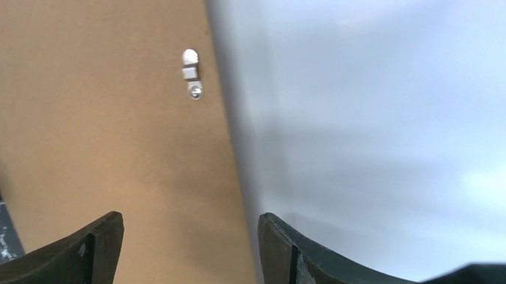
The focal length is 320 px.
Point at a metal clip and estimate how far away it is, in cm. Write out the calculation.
Pixel: (190, 55)
Edge pixels: (188, 48), (195, 99)
Span in the image = √((195 - 188)² + (99 - 48)²) = 51 px
Physical span ≈ 2.7 cm
Distance from the camera = focal length × physical span / span in the image = 320 × 2.7 / 51 = 16.9 cm
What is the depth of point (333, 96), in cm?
15.6
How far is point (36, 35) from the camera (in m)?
0.228
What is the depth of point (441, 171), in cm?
14.5
